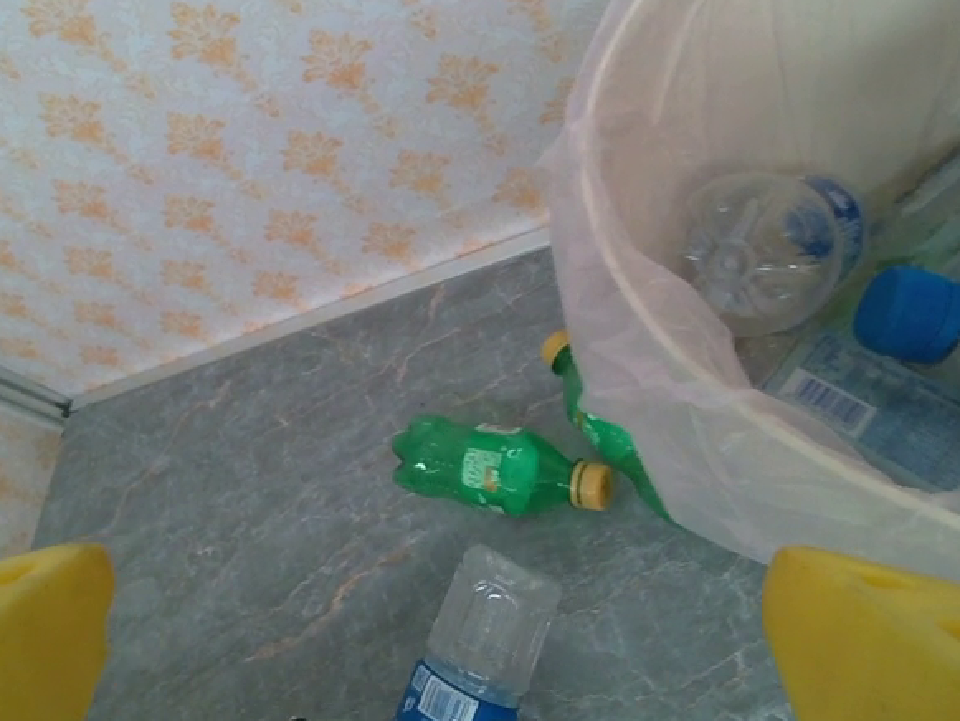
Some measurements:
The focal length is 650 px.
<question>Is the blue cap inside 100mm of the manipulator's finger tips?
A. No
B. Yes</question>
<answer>A</answer>
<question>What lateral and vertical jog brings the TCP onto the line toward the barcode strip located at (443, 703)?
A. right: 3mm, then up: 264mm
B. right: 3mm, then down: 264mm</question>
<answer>B</answer>
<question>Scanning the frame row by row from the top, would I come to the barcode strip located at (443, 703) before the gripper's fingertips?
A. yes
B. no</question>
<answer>B</answer>
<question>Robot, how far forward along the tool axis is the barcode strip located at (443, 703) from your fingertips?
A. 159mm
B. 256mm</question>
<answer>A</answer>
